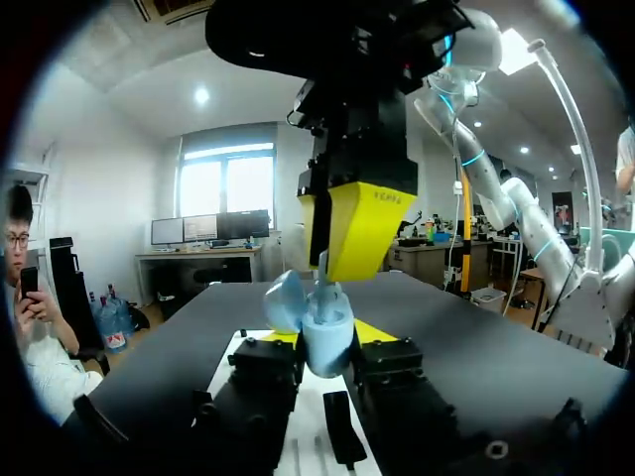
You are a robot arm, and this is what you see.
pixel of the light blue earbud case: (325, 333)
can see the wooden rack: False.
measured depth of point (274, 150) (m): 2.67
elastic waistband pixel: No elastic waistband visible.
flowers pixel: Not in this picture.
